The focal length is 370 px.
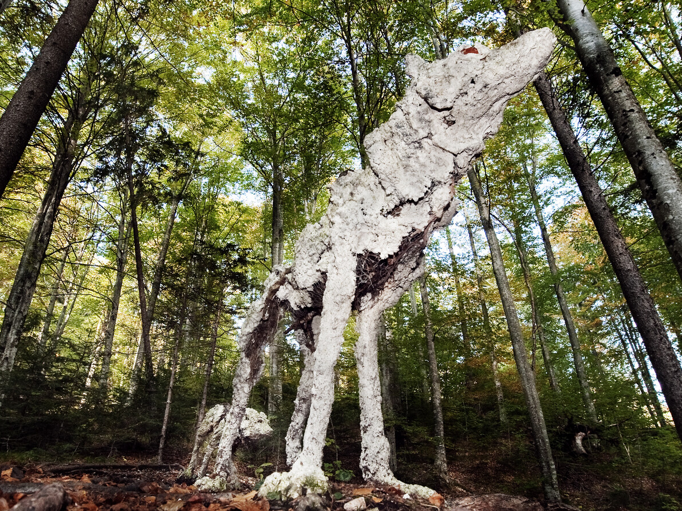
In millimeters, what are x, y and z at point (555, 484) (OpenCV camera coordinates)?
(4323, 4637, 7605)

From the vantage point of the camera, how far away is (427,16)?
8245 millimetres

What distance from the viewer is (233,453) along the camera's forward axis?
474cm

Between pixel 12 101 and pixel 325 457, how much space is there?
10.7m

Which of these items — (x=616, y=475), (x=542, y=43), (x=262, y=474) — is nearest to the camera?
(x=542, y=43)

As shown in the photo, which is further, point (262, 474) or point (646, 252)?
point (646, 252)

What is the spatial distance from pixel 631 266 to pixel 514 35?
5090 mm

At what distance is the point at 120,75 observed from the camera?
944 cm

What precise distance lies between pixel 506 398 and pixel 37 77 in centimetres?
1618

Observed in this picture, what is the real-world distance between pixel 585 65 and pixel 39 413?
12.3 meters

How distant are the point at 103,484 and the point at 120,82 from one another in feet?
30.8

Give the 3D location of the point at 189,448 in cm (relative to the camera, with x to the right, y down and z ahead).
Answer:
(-447, 563, 1057)

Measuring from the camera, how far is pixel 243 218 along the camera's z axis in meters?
17.1

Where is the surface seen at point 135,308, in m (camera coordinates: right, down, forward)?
(-10.11, 2.58, 17.60)

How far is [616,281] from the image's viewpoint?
14.8m

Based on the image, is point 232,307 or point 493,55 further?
point 232,307

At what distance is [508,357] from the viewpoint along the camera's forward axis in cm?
1467

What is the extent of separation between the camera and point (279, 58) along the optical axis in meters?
11.4

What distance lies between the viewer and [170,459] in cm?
913

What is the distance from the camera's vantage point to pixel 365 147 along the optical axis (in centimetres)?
461

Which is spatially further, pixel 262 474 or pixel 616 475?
pixel 616 475

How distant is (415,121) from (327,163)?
932cm

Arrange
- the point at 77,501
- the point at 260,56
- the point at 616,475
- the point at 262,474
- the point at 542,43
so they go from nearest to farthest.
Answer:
1. the point at 77,501
2. the point at 542,43
3. the point at 262,474
4. the point at 616,475
5. the point at 260,56
